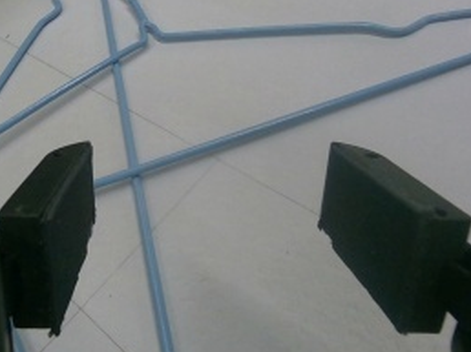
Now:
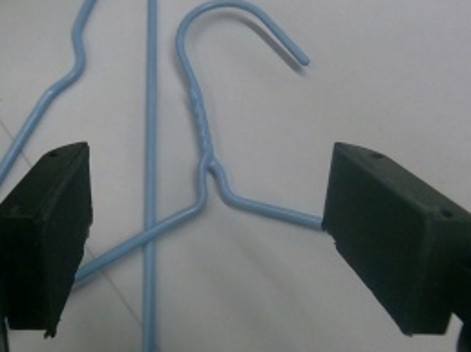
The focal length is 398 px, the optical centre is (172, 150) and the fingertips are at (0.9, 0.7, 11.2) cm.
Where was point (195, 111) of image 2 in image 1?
[133, 5]
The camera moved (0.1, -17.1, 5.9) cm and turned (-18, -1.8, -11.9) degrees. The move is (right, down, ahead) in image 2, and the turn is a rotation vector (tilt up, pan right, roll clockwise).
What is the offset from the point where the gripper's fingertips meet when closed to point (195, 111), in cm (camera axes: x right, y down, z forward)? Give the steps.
Match in image 1: (133, 5)
Lens distortion: small
With the camera's turn undone = (133, 5) rotated by (18, 1.8, 11.9) degrees = (191, -165)
Parallax in y = -165 − 111 = -276 px
Pixels from centre = -165 − 150 = -315 px
Depth = (focal length × move down − pixels from centre × move ahead) ÷ parallax = (398 × (-17.1) − (-315) × 5.9) ÷ (-276) = (-6805.8 − (-1858.5)) ÷ (-276) = -4947.3 ÷ (-276) = 17.9 cm
Right of the camera = (x − centre x) × depth ÷ focal length = (195 − 172) × 17.9 ÷ 398 = 1.0 cm
Down from the camera = (y − centre y) × depth ÷ focal length = (111 − 150) × 17.9 ÷ 398 = -1.8 cm
Offset = (right, down, depth) − fingertips = (1.0, -1.8, 17.9) − (0.9, 0.7, 11.2) = (0.1, -2.5, 6.7) cm
Would closing now pinch that exact spot? no
